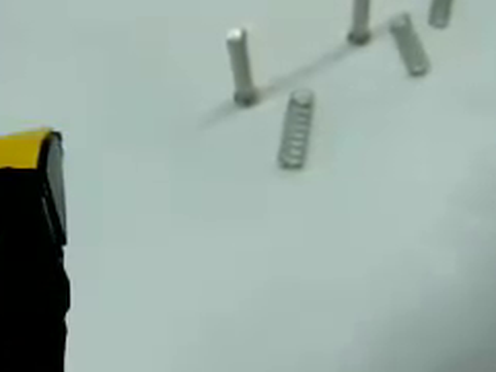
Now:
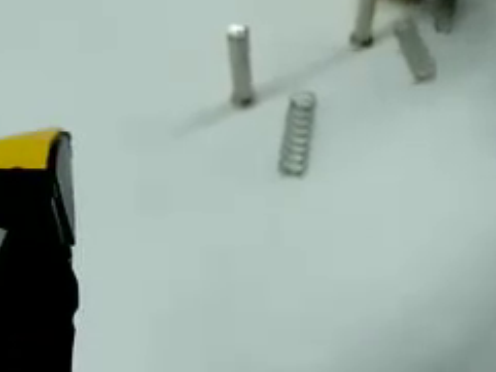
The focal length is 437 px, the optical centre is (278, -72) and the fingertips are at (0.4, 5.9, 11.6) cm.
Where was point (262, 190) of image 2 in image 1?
[263, 185]
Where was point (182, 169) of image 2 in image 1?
[188, 166]
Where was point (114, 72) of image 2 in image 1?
[123, 78]
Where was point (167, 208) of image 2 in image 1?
[175, 203]
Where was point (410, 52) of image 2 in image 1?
[406, 47]
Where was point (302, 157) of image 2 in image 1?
[301, 151]
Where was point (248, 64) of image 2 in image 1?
[247, 65]
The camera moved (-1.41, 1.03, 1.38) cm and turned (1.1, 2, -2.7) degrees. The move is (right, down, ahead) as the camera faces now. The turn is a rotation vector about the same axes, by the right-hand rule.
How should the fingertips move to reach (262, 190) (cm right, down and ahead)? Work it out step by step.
Same point in image 1: (263, 185)
Lens distortion: large, but it has little effect on this depth
Without the rotation = (263, 185) rotated by (-1.1, -2, 2.7) degrees = (235, 196)
Shift in x = 235 - 262 = -27 px
Pixels from centre = 235 - 278 = -43 px
Depth = (focal length · move right - pixels from centre · move ahead) / shift = (437 · (-1.41) - (-43) · 1.38) / (-27) = (-616.17 - (-59.34)) / (-27) = -556.83 / (-27) = 20.6 cm
Right of the camera ≈ -0.9 cm
Down from the camera ≈ 14.2 cm
From the fingertips = (right, down, depth) - fingertips = (-0.9, 14.2, 20.6) - (0.4, 5.9, 11.6) = (-1.3, 8.3, 9.0) cm
Is that point where the fingertips would close? no
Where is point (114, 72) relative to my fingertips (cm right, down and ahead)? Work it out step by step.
Same point in image 1: (123, 78)
Lens distortion: too large to triangulate
Depth by eye ≈ 26.8 cm
Right of the camera ≈ -11.0 cm
Down from the camera ≈ 9.7 cm
From the fingertips = (right, down, depth) - fingertips = (-11.0, 9.7, 26.8) - (0.4, 5.9, 11.6) = (-11.4, 3.8, 15.2) cm
Is that point where the fingertips would close? no
